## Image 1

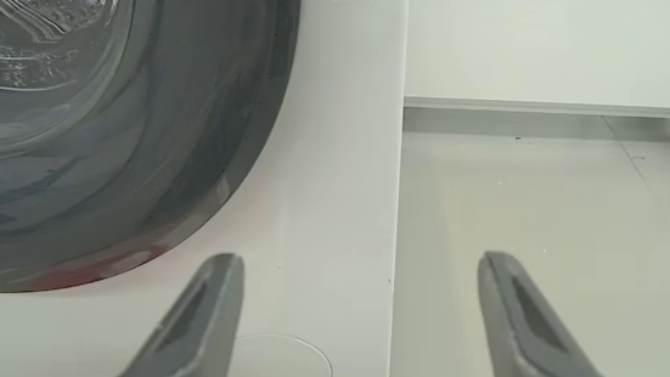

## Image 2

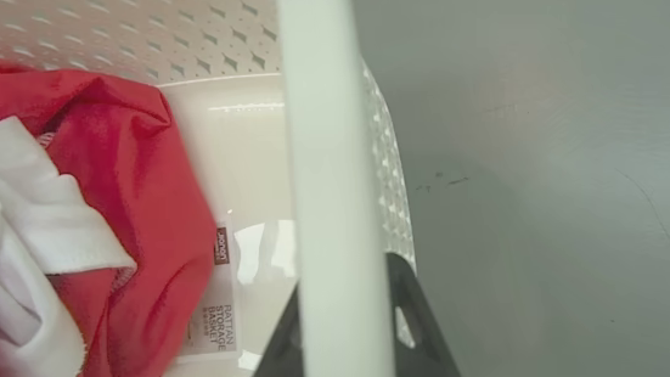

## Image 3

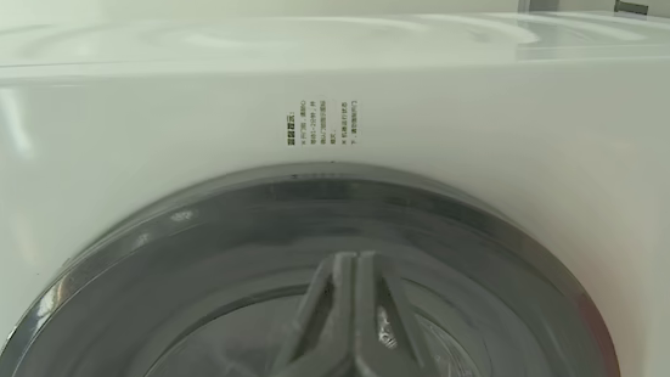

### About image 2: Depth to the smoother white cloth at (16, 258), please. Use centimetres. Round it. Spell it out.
Twenty centimetres.

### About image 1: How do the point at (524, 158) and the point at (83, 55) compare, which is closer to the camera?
The point at (83, 55).

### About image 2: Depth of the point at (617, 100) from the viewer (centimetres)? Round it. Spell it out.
Thirty-five centimetres.

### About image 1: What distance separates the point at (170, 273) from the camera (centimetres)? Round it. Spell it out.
Forty-nine centimetres.

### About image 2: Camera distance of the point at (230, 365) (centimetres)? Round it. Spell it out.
Twenty-five centimetres.

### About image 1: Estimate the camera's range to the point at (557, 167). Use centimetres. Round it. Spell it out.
One hundred four centimetres.

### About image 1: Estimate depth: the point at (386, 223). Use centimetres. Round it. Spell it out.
Forty-six centimetres.

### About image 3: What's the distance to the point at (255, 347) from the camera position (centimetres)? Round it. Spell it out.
Forty-six centimetres.

